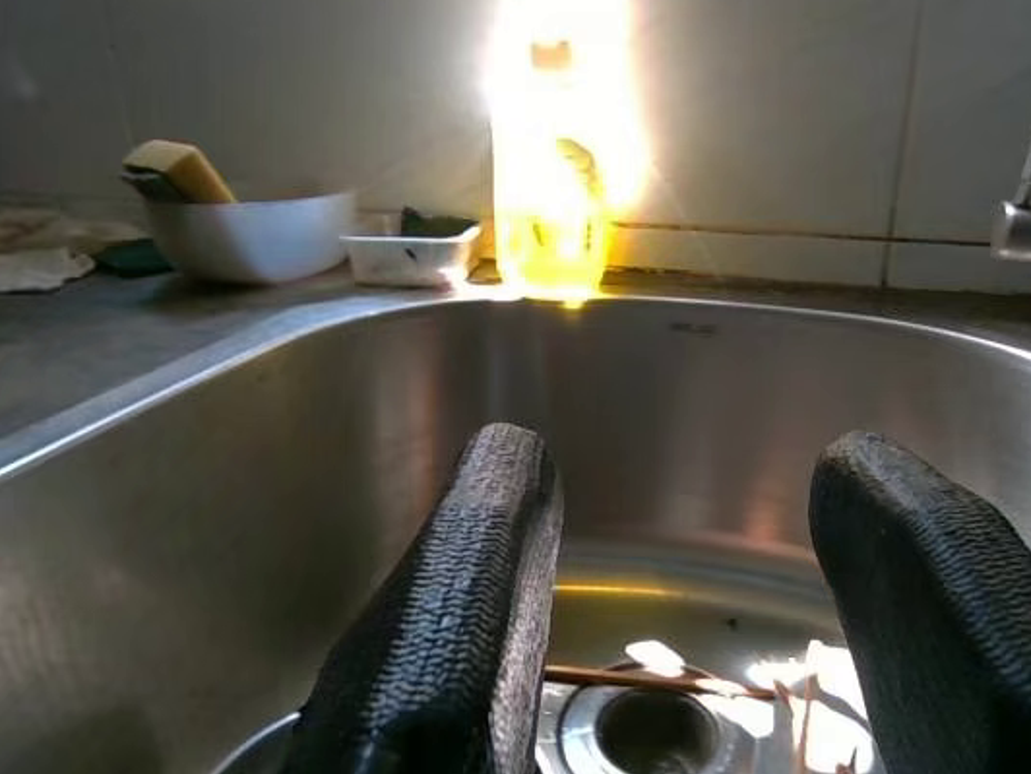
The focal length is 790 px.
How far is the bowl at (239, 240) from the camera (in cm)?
50.9
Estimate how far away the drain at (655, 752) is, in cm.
43.6
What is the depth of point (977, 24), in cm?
46.5
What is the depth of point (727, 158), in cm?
52.7
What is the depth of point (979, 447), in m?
0.437
